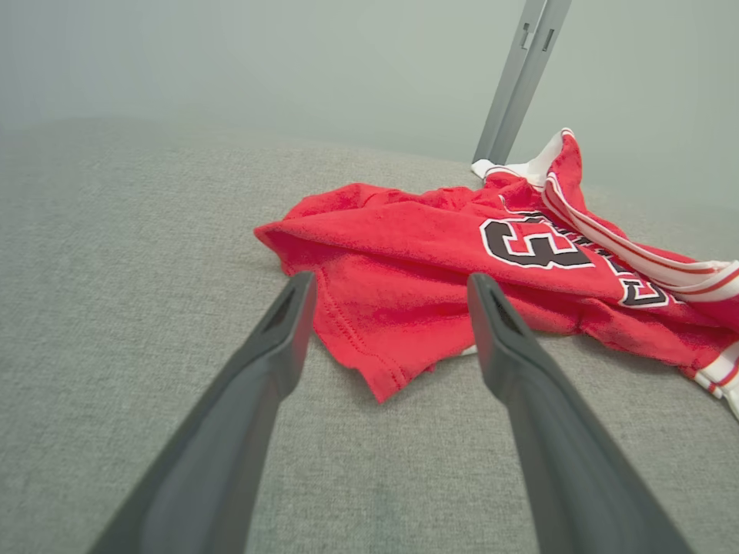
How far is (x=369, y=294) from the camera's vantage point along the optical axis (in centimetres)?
20.9

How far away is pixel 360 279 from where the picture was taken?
21.2cm

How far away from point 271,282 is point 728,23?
0.88m

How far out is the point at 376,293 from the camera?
209 millimetres

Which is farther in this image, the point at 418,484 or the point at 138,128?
the point at 138,128

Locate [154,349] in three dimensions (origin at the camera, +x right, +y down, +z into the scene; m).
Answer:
(-0.113, 0.038, 0.199)

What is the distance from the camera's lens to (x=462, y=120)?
70.1 centimetres

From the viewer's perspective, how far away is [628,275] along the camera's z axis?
24.6cm

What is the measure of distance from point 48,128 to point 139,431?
0.39 meters

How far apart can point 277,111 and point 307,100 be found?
0.06 meters

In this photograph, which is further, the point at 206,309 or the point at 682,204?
the point at 682,204

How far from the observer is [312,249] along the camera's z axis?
0.23 metres

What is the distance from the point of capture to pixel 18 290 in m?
0.21

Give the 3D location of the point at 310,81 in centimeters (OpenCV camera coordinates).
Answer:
(-10.3, -35.2, 65.4)

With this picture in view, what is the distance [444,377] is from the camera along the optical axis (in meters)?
0.21

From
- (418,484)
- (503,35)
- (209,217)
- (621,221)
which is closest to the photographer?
(418,484)

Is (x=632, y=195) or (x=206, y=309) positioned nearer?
(x=206, y=309)

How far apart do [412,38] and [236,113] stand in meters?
0.35

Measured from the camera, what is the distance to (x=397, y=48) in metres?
0.62

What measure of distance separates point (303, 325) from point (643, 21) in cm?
81.9

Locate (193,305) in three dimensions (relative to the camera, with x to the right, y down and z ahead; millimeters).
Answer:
(-103, 16, 222)

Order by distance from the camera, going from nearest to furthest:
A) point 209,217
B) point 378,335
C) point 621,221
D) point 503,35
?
point 378,335
point 209,217
point 621,221
point 503,35

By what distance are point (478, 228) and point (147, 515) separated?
8.75 inches
